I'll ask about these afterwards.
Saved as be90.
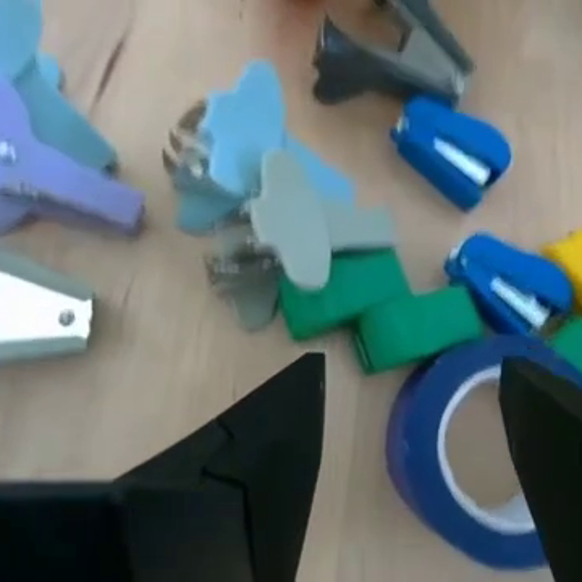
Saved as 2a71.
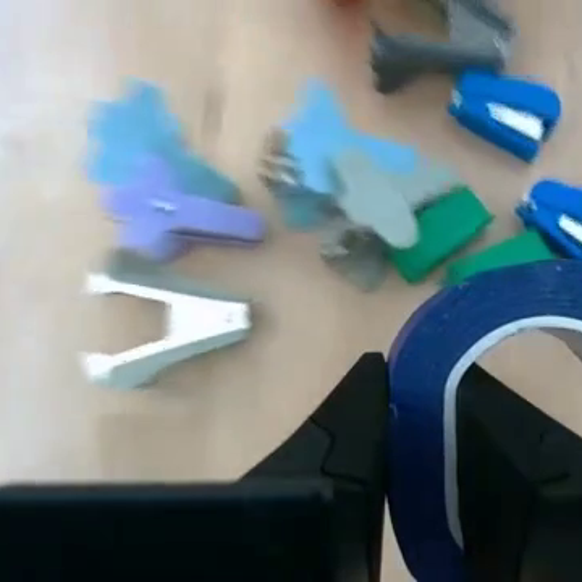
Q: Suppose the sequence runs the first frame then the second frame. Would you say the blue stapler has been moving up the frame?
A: yes
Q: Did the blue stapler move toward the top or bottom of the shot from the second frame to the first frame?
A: bottom
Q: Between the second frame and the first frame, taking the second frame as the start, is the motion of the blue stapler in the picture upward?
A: no
